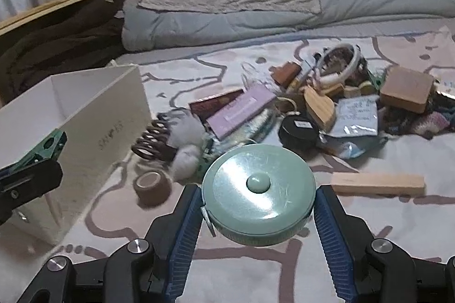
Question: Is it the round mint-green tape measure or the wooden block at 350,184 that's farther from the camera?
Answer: wooden block

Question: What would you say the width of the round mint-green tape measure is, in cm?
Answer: 4.7

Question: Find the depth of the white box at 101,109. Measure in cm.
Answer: 36.4

